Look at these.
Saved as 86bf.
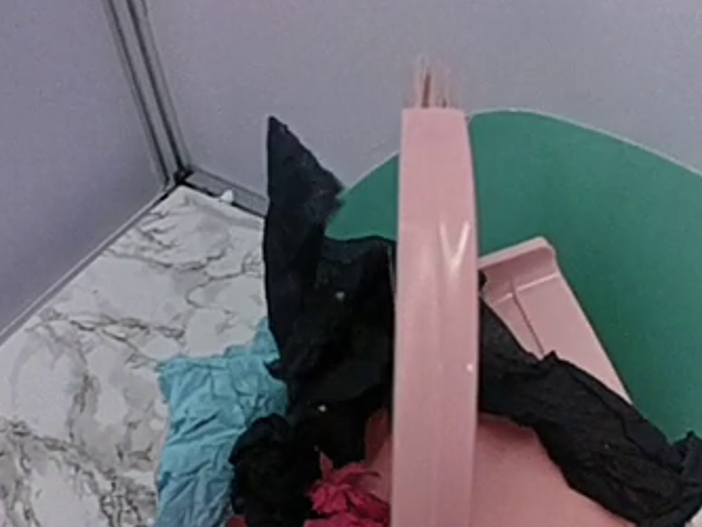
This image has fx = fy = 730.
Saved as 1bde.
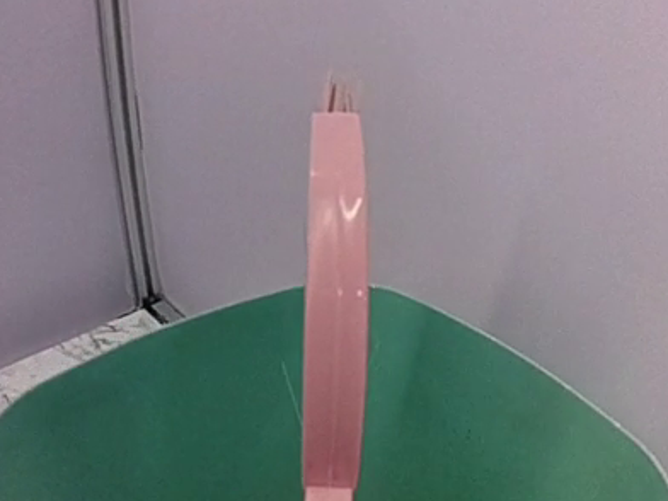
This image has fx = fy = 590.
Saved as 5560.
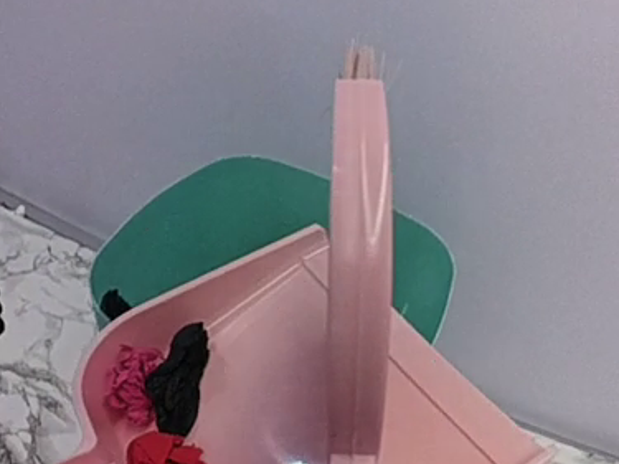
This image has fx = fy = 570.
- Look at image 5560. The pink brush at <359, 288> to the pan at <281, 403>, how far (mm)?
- about 131 millimetres
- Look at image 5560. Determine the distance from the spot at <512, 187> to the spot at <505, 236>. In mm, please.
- about 52 millimetres
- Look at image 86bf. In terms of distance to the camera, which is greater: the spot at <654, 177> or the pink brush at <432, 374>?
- the spot at <654, 177>
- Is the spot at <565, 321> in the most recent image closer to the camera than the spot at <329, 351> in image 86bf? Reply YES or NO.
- NO
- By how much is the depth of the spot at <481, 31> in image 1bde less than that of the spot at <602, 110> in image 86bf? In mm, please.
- 162 millimetres
